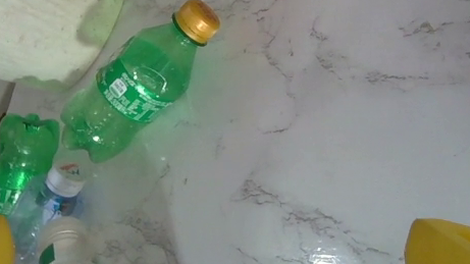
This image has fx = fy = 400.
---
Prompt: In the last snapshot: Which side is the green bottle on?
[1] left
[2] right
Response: [1] left

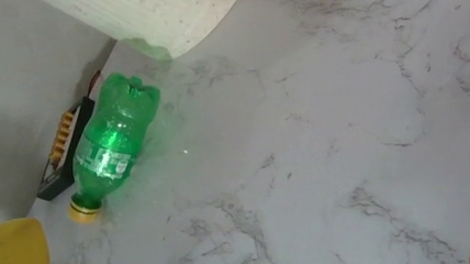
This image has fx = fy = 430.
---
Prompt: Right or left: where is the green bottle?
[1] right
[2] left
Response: [2] left

